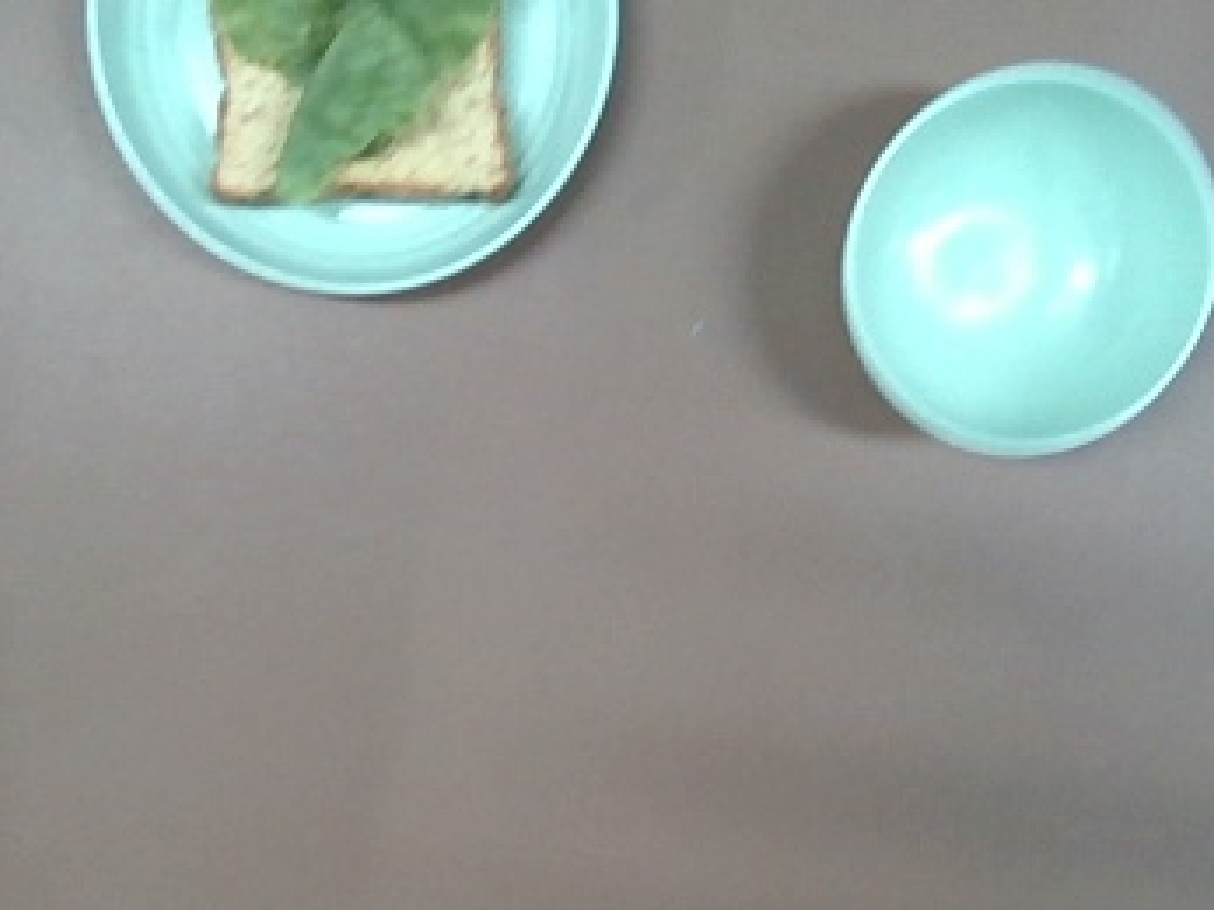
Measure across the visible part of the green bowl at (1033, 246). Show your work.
Actual size: about 13.7 cm
Opposite edges: (1032, 64), (1032, 453)
Apparent size = 453 - 64 = 389 px
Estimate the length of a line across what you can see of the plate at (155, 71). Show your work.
Actual size: about 19.8 cm
Opposite edges: (89, 36), (617, 36)
Apparent size = 617 - 89 = 528 px
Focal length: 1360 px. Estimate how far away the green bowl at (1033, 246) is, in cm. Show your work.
Depth = focal length * actual size / apparent size = 1360 * 13.7 / 389 = 47.9 cm
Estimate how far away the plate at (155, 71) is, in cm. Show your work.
Depth = focal length * actual size / apparent size = 1360 * 19.8 / 528 = 51.0 cm
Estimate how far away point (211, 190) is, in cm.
52.1
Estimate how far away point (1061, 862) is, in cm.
58.5
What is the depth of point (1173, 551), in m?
0.559
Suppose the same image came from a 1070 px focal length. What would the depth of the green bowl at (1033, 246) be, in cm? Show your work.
Depth = focal length * actual size / apparent size = 1070 * 13.7 / 389 = 37.7 cm
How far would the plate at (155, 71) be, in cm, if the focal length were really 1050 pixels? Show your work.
Depth = focal length * actual size / apparent size = 1050 * 19.8 / 528 = 39.4 cm
